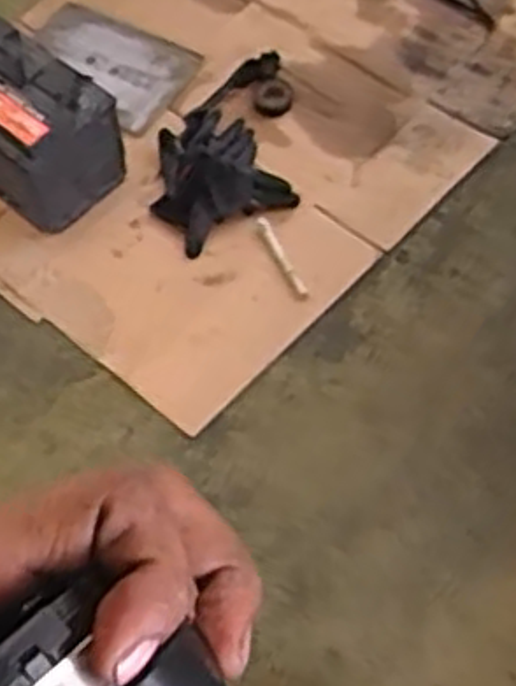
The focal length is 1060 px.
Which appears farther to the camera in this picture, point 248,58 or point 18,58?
point 248,58

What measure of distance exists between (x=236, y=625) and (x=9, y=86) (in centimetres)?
137.8

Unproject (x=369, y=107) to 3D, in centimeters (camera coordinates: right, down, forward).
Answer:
(17.0, -36.2, 173.5)

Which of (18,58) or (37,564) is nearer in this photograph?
(37,564)

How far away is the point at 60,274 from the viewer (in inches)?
61.45

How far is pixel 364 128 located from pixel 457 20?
0.277 metres

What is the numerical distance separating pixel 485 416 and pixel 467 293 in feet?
0.671

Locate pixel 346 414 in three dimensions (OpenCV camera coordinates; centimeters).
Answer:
(11.9, 10.0, 145.6)

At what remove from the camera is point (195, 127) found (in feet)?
5.490

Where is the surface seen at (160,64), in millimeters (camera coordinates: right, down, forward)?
(-162, -449, 1789)

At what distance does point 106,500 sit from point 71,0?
1.819 metres

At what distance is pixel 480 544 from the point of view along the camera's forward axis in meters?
1.357

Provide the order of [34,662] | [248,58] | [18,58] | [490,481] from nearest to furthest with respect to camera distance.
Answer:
[34,662], [490,481], [18,58], [248,58]

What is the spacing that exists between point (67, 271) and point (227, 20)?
0.577 meters

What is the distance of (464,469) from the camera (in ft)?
4.628

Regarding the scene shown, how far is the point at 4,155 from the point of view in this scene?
1.530 metres

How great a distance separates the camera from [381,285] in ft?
5.146

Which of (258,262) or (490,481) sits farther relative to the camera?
(258,262)

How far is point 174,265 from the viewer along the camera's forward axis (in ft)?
5.190

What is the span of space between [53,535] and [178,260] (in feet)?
4.496

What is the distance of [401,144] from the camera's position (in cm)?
169.0

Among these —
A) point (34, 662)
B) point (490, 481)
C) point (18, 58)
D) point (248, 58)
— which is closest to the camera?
point (34, 662)

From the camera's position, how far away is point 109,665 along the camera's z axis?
220mm
